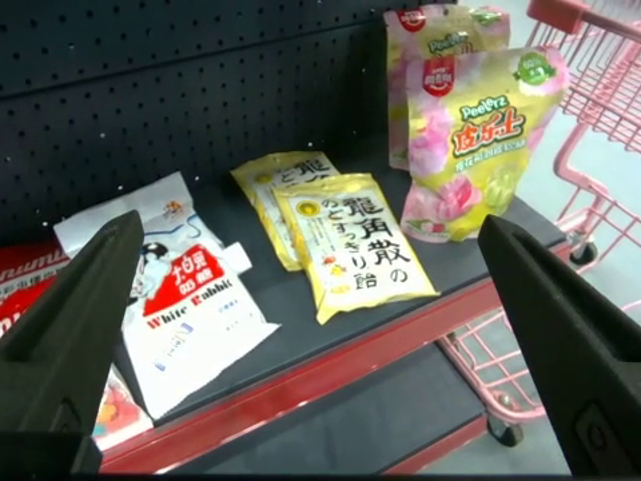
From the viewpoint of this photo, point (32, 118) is 42.1cm away.
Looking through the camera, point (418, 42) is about 54.6cm away.
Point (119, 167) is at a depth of 50.6cm.
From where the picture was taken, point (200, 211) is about 54.1cm away.
